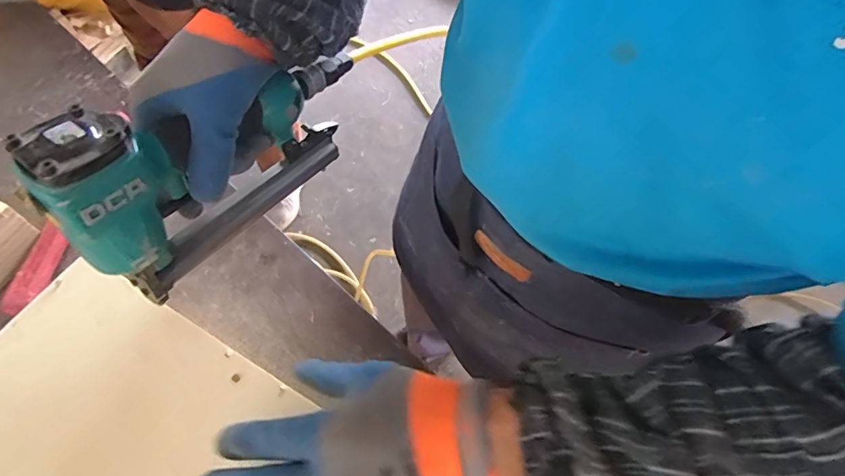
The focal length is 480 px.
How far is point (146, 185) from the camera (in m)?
0.35
